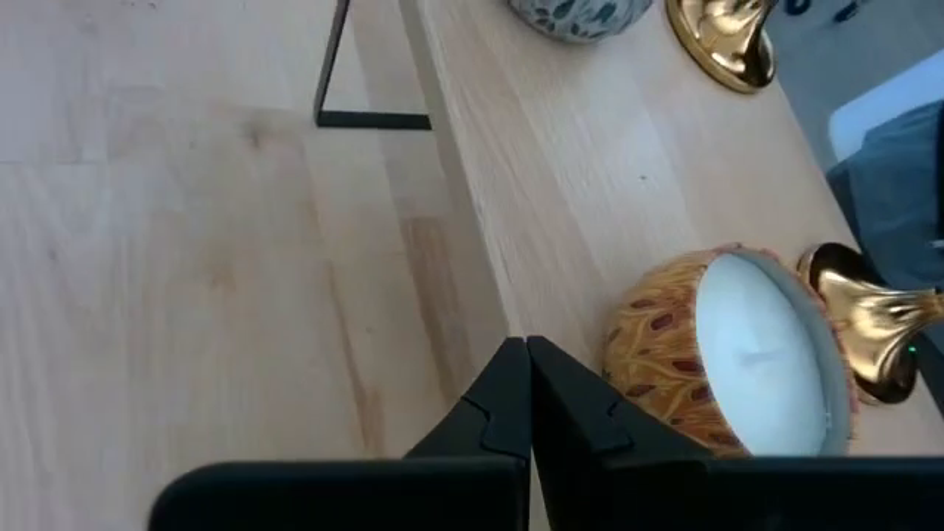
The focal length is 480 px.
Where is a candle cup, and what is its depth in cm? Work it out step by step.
Pixel: (726, 359)
Edges: (603, 353), (841, 349)
Apparent size = sqrt((841 - 603)^2 + (353 - 349)^2) = 238 px
Actual size ≈ 6.0 cm
Depth = focal length * actual size / apparent size = 480 * 6.0 / 238 = 12.1 cm
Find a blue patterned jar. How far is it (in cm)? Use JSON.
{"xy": [584, 24], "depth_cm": 15.4}
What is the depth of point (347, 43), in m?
0.31
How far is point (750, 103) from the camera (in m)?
0.22
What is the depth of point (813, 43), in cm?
232.2
